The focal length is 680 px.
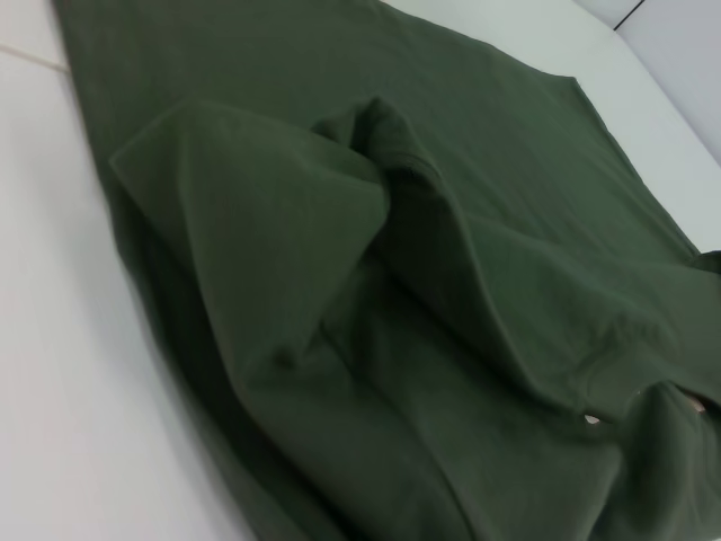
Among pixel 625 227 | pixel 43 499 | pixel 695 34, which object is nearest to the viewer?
pixel 43 499

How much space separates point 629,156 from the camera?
0.661 metres

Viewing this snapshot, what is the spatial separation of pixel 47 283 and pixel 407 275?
5.15 inches

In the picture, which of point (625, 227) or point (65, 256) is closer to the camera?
point (65, 256)

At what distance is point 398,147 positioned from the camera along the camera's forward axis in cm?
23.4

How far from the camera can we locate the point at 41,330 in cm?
18.9

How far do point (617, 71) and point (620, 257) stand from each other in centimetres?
50.2

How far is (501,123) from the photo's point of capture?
19.73 inches

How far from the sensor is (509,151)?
0.478 metres

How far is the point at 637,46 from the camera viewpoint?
1.036 m

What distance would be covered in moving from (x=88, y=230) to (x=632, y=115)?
2.303 ft

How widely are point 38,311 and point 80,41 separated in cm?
13.4

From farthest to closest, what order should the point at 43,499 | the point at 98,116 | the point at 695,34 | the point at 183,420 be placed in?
the point at 695,34 > the point at 98,116 > the point at 183,420 > the point at 43,499

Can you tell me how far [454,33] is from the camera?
0.555m

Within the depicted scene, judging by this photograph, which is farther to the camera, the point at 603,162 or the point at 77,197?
the point at 603,162

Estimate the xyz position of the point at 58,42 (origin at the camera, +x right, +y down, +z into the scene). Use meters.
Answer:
(-0.115, -0.090, 0.269)

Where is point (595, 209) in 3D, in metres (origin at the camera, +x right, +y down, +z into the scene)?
(0.178, -0.049, 0.507)

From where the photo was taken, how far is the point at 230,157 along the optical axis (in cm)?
20.4

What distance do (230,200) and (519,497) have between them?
6.14 inches

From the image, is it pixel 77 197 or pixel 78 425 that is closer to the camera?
pixel 78 425

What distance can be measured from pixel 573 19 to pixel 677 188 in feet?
1.083

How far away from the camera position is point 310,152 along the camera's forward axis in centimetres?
21.8

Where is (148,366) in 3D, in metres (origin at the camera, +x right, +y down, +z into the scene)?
(-0.060, 0.027, 0.201)
